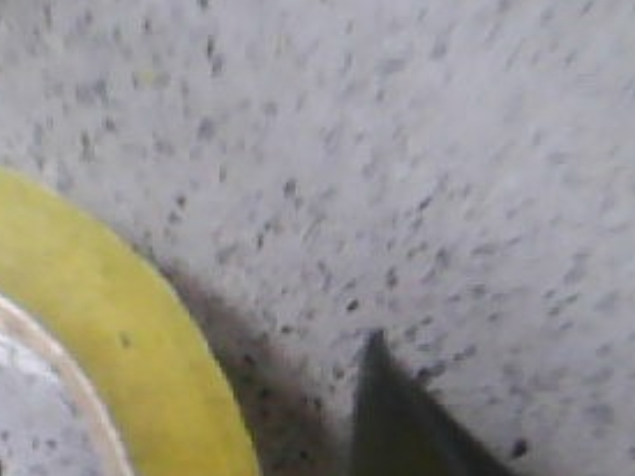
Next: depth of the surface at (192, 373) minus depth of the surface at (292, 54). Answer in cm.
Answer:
-6.2 cm
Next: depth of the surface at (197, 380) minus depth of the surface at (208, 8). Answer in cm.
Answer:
-6.2 cm
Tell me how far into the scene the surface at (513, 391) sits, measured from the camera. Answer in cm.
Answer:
19.1 cm
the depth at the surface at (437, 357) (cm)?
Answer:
19.1 cm
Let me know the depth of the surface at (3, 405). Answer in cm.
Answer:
18.3 cm
